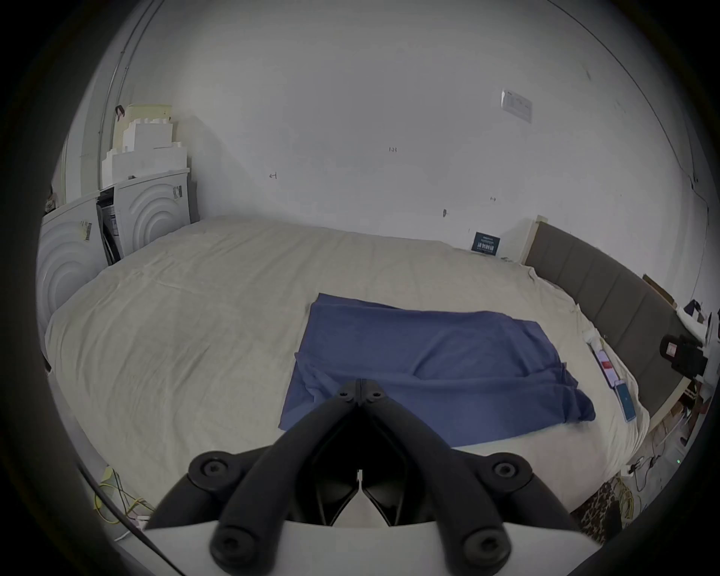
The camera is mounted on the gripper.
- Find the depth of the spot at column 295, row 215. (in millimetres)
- 1132 millimetres
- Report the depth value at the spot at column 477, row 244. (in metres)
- 1.121 metres
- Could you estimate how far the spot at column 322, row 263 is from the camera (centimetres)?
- 67.0 centimetres
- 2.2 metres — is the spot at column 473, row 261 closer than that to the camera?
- Yep
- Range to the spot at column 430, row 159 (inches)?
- 36.4 inches
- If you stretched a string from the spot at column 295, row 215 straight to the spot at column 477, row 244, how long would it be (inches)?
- 42.4 inches
